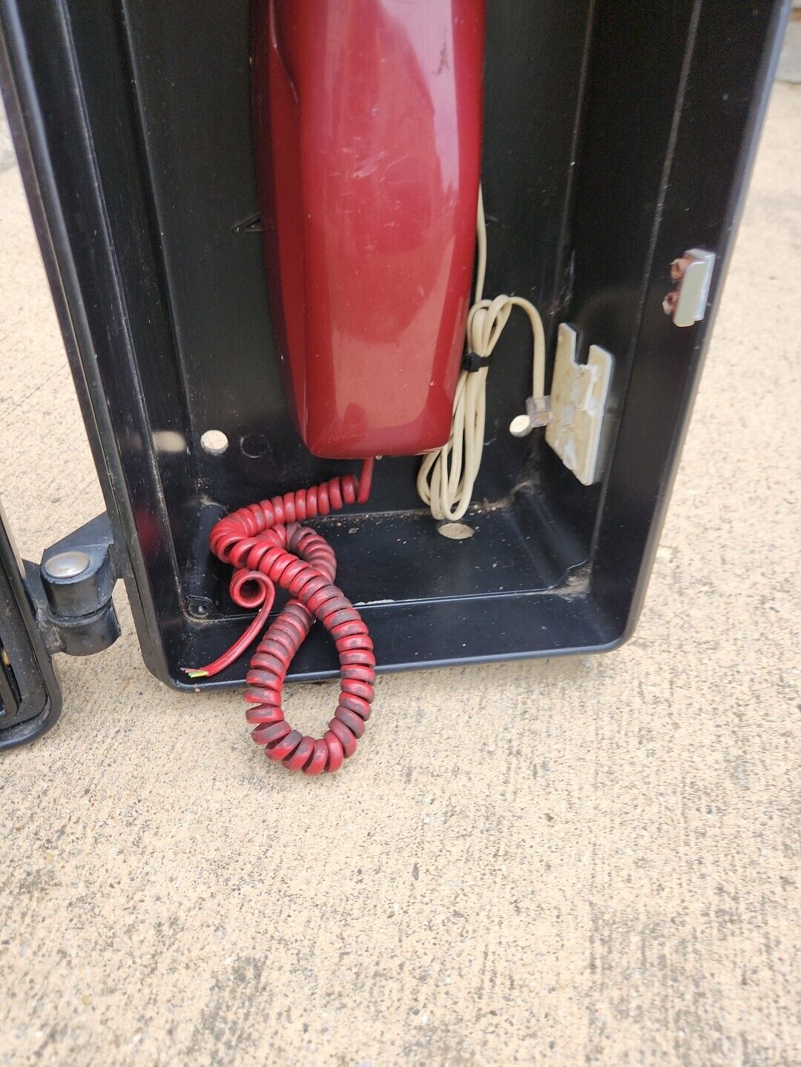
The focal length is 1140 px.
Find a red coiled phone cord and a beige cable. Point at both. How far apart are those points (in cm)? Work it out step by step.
Red coiled phone cord: at (312, 598), depth: about 43.2 cm
Beige cable: at (472, 395), depth: about 46.3 cm
Offset across the image: about 10.2 cm
Depth offset = 46.3 - 43.2 = 3.1 cm
Total distance = sqrt(offset across the image^2 + depth offset^2) = sqrt(10.2^2 + 3.1^2) = 10.7 cm
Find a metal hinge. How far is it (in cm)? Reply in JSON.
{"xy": [76, 591], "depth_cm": 38.8}
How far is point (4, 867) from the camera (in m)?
0.39
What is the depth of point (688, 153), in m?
0.37
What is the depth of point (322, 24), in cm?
35.5
